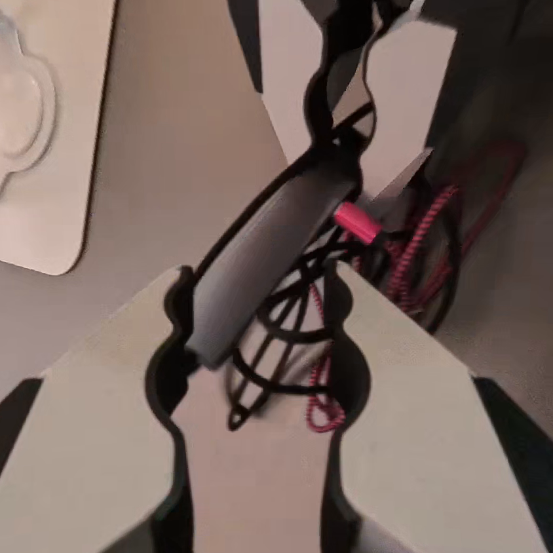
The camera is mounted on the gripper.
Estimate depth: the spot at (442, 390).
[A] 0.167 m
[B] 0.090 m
B
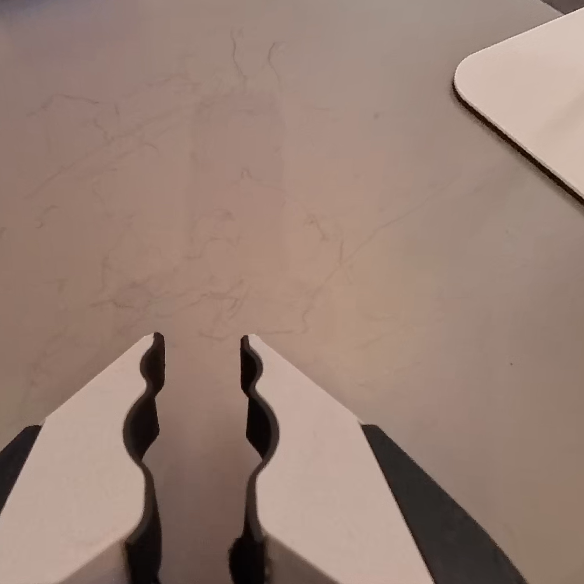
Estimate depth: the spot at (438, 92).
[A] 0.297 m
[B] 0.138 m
A
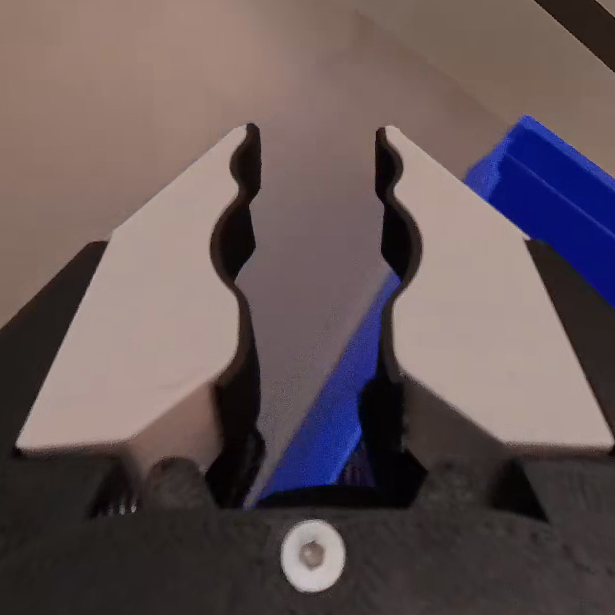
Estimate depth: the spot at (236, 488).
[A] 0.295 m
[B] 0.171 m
A
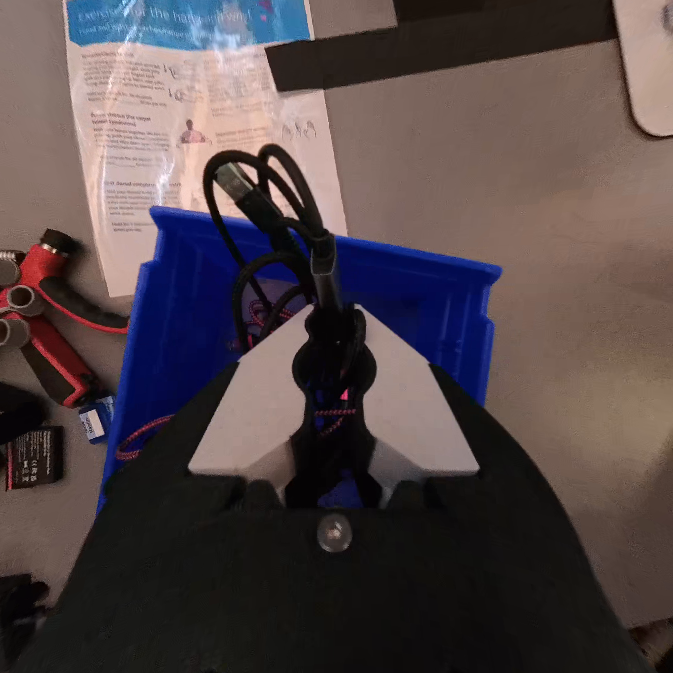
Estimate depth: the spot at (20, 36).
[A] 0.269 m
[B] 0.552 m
A
